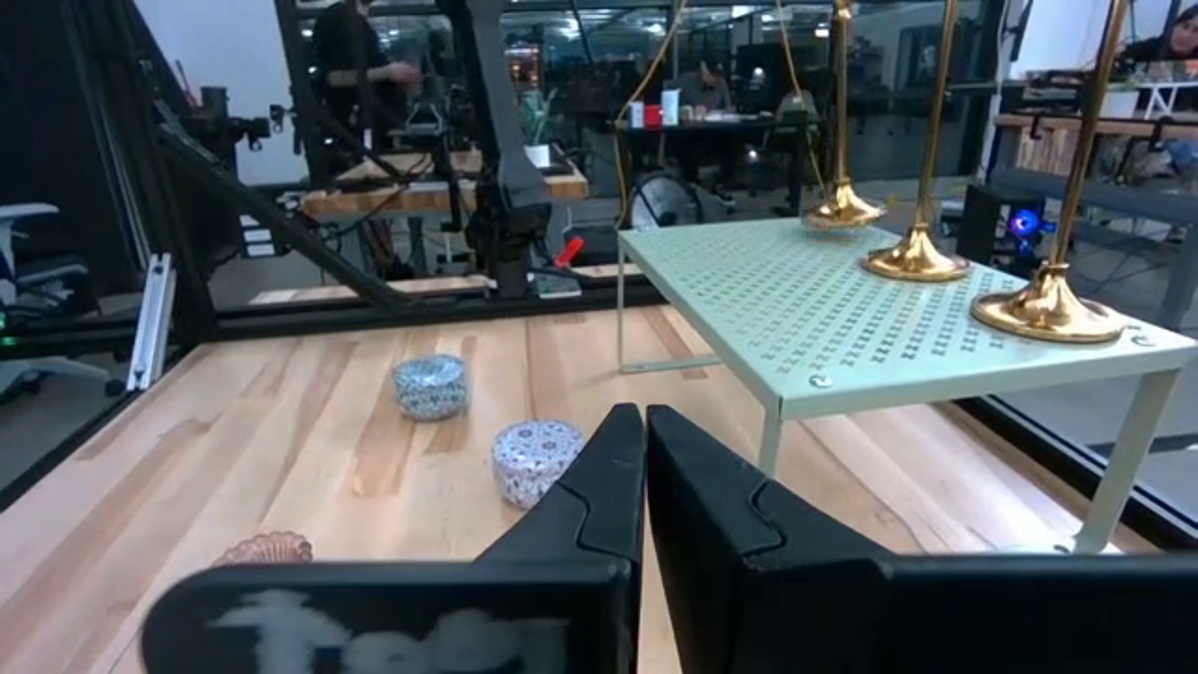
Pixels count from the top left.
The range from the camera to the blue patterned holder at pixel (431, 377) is 51 centimetres.
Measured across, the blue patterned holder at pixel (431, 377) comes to 6 centimetres.
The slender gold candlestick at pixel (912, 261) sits 40 centimetres from the camera.
